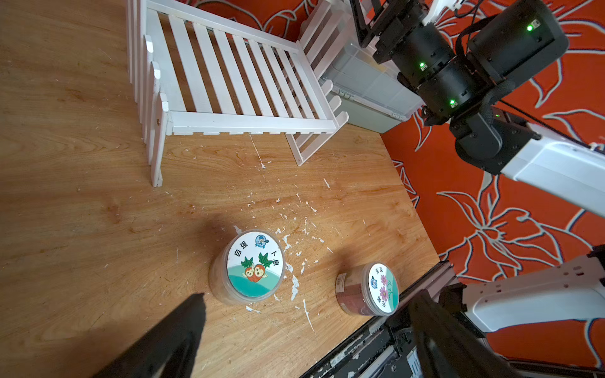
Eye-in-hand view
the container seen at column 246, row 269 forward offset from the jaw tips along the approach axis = 0.125 metres.
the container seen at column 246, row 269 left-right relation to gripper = Left.
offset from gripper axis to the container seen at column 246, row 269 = 0.072 metres left, then 0.119 metres down.
